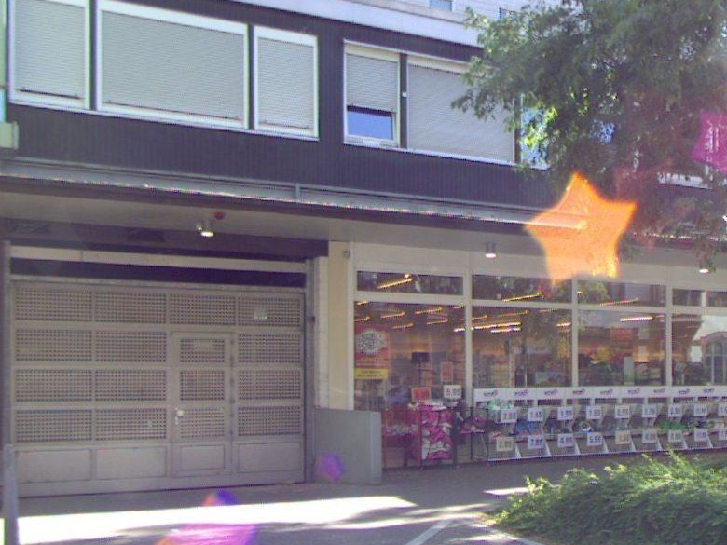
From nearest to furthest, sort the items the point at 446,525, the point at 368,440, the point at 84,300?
the point at 446,525 < the point at 368,440 < the point at 84,300

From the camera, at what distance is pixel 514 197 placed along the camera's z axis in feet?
52.7

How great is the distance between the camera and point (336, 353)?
14.5 meters

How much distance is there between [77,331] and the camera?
1341 centimetres

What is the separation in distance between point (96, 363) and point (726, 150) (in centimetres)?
904

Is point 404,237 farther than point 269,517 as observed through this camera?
Yes

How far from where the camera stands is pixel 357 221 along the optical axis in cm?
1327

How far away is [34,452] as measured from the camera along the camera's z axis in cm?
1301

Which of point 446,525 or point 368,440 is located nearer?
point 446,525

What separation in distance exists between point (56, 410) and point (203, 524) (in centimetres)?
496

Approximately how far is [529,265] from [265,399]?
5174 mm

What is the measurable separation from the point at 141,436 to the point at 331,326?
326 cm

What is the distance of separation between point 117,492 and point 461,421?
18.3 feet

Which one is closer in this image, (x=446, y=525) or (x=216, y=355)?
(x=446, y=525)

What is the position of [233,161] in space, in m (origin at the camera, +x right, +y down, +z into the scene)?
(-1.91, -1.57, 14.12)

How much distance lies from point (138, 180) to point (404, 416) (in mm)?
5455

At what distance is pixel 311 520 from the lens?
30.4 ft

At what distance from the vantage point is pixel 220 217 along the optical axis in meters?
13.2

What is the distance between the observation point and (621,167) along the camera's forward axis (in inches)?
428

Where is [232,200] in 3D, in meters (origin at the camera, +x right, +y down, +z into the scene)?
(-1.64, -0.86, 11.98)

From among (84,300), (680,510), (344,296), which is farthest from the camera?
(344,296)

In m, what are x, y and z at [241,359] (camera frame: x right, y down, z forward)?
(-1.85, 1.29, 14.23)

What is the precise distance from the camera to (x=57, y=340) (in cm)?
1330
